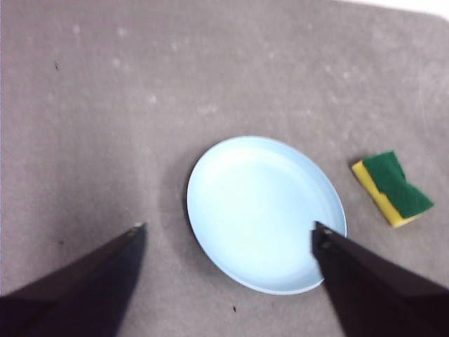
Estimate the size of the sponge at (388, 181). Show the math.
True size ≈ 10.4 cm
Endpoints: (370, 157), (415, 218)
Size in pixels = √((415 − 370)² + (218 − 157)²) = 76 px
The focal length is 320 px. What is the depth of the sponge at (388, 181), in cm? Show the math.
Distance = focal length × true size ÷ size in pixels = 320 × 10.4 ÷ 76 = 43.8 cm
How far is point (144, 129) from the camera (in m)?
0.417
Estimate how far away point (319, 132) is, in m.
0.521
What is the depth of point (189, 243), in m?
0.354
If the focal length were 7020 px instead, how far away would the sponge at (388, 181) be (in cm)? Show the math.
Distance = focal length × true size ÷ size in pixels = 7020 × 10.4 ÷ 76 = 960.6 cm
